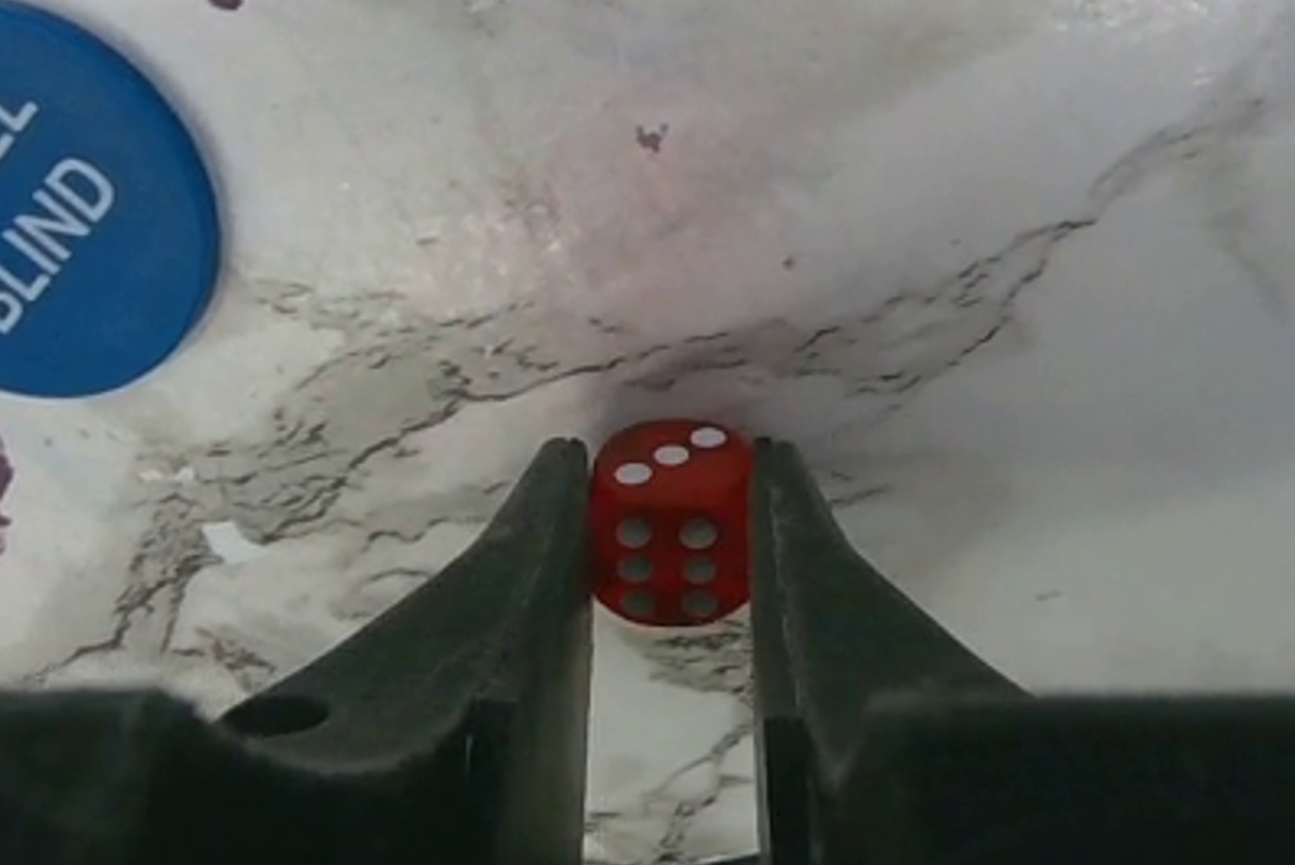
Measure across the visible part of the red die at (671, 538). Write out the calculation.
Real size ≈ 2.3 cm
Endpoints: (671, 422), (671, 625)
Apparent size = 625 − 422 = 203 px
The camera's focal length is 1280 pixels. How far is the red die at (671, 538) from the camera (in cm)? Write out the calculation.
Distance = focal length × real size / apparent size = 1280 × 2.3 / 203 = 14.5 cm
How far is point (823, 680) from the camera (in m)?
0.080
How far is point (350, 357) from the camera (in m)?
0.155
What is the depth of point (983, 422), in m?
0.153
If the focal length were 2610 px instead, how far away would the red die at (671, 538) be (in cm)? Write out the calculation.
Distance = focal length × real size / apparent size = 2610 × 2.3 / 203 = 29.6 cm
